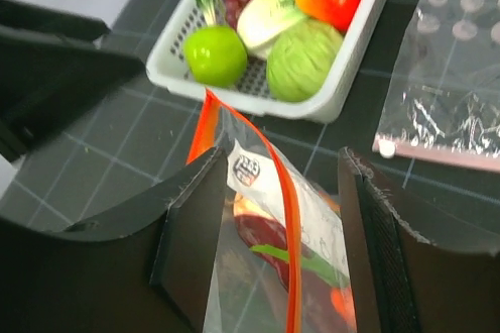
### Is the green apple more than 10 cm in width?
Nope.

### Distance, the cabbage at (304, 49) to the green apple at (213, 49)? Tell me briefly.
12.3 cm or so.

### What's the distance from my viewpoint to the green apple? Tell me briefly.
Roughly 45.9 cm.

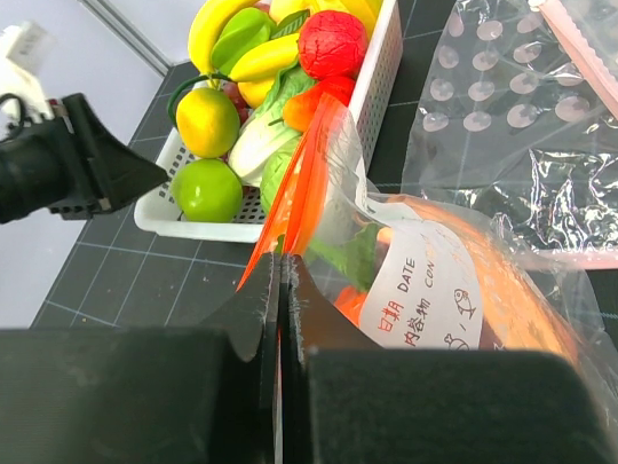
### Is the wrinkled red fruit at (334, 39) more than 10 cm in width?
Nope.

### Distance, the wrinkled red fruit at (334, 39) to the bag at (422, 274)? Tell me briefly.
31.2 cm or so.

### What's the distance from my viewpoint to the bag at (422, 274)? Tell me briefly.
Roughly 16.3 cm.

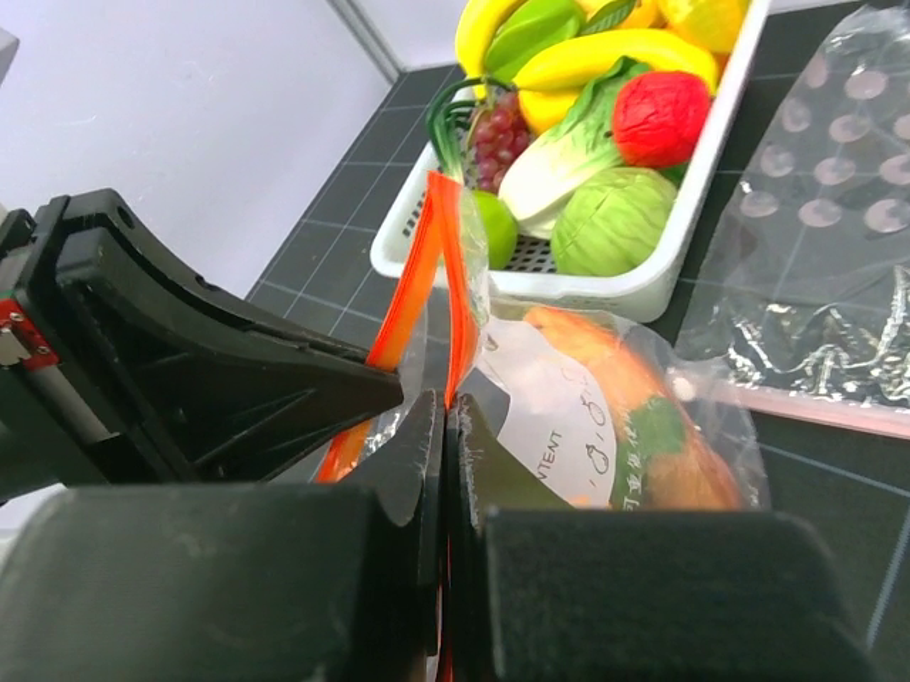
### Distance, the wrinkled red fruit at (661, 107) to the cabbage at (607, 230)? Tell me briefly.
8.9 cm or so.

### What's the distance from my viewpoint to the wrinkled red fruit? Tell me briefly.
Roughly 36.2 cm.

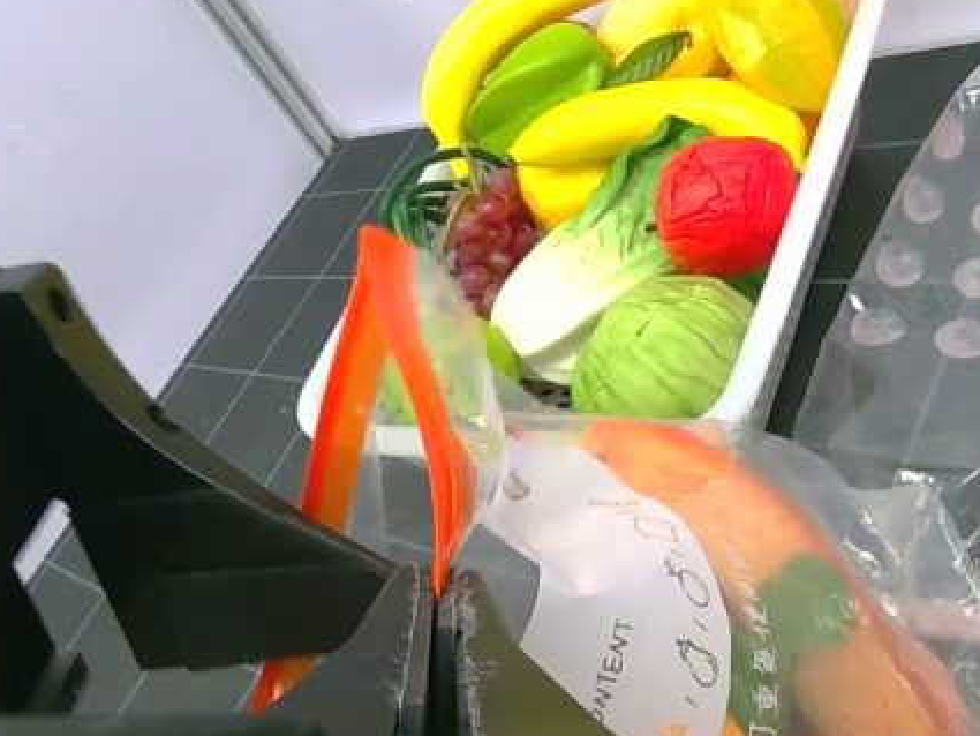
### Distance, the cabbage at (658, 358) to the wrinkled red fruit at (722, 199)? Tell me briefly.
7.9 cm or so.

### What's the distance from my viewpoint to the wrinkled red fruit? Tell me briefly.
Roughly 40.5 cm.

